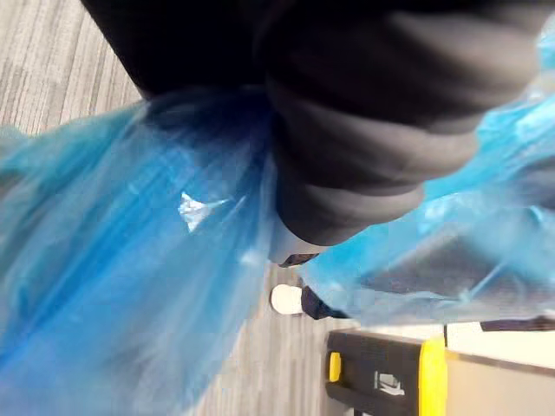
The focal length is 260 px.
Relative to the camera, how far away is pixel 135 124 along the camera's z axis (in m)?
0.10

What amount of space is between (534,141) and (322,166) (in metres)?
0.14

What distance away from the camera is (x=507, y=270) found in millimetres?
150

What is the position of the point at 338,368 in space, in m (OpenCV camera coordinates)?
(0.244, 0.679, 1.168)

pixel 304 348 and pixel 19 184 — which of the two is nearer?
pixel 19 184

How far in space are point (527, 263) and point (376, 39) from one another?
0.587 ft

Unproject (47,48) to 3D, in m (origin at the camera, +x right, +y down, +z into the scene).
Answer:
(-0.462, -0.328, 0.503)

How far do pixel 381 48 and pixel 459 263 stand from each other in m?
0.15

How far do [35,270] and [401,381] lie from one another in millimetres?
1257

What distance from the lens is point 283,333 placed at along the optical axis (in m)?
0.95

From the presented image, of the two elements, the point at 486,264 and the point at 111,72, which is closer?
the point at 486,264

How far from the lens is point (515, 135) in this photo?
0.13m

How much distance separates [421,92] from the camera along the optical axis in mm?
45

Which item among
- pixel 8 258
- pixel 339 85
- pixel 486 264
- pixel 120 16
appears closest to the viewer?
pixel 339 85

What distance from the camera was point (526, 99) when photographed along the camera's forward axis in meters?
0.13

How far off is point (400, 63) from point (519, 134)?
13.8cm

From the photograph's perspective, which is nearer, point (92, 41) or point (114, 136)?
point (114, 136)

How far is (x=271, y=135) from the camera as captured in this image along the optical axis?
3.10 inches

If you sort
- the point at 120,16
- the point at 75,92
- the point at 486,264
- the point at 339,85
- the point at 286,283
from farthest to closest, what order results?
the point at 286,283 > the point at 75,92 > the point at 486,264 > the point at 120,16 > the point at 339,85

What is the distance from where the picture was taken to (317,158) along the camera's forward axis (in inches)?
2.46

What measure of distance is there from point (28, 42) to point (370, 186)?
2.389 feet

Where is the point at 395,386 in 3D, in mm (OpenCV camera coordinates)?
(446, 679, 1042)

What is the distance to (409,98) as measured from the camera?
0.151 feet
